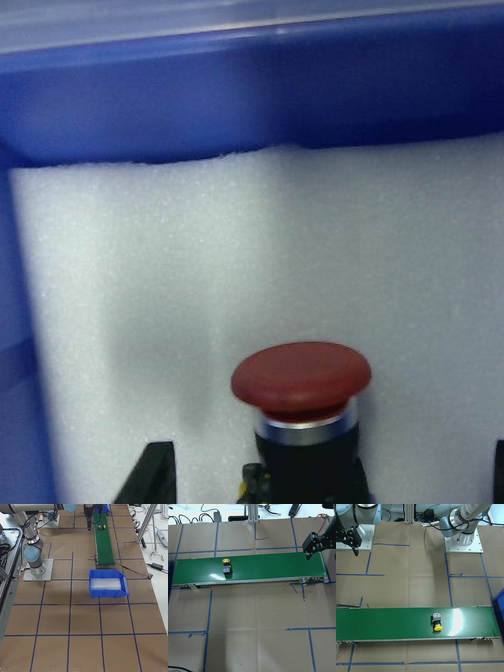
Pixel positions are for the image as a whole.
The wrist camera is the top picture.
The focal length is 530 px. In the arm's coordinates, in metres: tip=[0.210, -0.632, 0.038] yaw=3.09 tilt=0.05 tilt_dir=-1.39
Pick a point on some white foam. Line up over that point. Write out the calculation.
White foam: pixel (273, 238)
Going straight down, the gripper lands at: (339, 451)
Error right in the picture ≈ -0.019 m
Error up in the picture ≈ 0.066 m
Picture right, in the arm's axes = (cos(yaw), sin(yaw)) = (cos(3.09), sin(3.09)) = (-0.999, 0.052)
Picture up, in the arm's axes = (-sin(yaw), cos(yaw)) = (-0.052, -0.999)
Move = error right * picture right + error up * picture up = -0.019 * (-0.999, 0.052) + 0.066 * (-0.052, -0.999) = (0.016, -0.067) m
Goal = tip + move = (0.210, -0.632) + (0.016, -0.067) = (0.226, -0.699) m
Length of the move = sqrt(0.016^2 + (-0.067)^2) = 0.069 m
Lined up already (within 0.02 m)? 0.069 >= 0.02, so no
